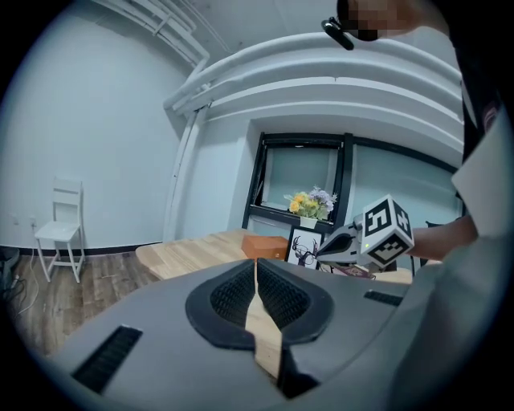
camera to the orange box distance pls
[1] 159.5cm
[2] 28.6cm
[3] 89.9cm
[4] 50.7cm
4
